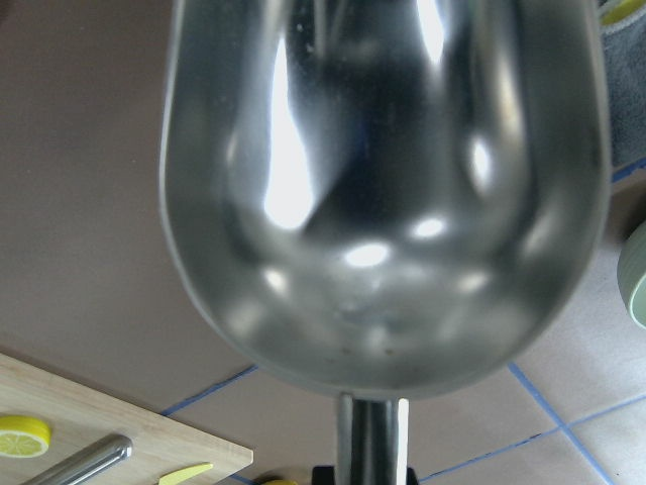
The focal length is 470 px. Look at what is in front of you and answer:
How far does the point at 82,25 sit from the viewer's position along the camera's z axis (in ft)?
0.819

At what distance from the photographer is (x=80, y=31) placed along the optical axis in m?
0.252

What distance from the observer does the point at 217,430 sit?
21.73 inches

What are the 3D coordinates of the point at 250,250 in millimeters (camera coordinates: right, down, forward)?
(-17, 2, 110)

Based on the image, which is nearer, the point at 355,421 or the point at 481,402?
the point at 355,421

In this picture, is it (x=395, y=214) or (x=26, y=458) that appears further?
(x=26, y=458)

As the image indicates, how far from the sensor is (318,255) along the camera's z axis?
107 mm

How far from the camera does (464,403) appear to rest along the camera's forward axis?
571 millimetres

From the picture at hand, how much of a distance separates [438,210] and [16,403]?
1.618ft

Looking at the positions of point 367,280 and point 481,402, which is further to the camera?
point 481,402

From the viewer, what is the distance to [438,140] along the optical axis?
11.4 cm

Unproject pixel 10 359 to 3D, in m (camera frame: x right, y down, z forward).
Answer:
(-0.286, 0.108, 0.424)

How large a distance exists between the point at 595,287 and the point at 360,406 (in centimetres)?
41.9

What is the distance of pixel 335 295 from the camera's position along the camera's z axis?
10.5 cm

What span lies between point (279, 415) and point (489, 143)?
495mm

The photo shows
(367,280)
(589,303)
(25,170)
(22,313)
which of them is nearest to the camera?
(367,280)

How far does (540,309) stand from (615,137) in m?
0.251

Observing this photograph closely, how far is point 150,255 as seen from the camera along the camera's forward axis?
36.3 cm

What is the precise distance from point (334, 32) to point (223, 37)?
0.090ft

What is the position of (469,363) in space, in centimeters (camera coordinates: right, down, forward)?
(3.4, 2.9, 10.9)

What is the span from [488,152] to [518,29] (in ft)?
0.111

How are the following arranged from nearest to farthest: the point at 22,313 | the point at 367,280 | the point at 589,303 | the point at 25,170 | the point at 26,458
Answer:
the point at 367,280 → the point at 25,170 → the point at 22,313 → the point at 589,303 → the point at 26,458

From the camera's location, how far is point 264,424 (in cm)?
55.5
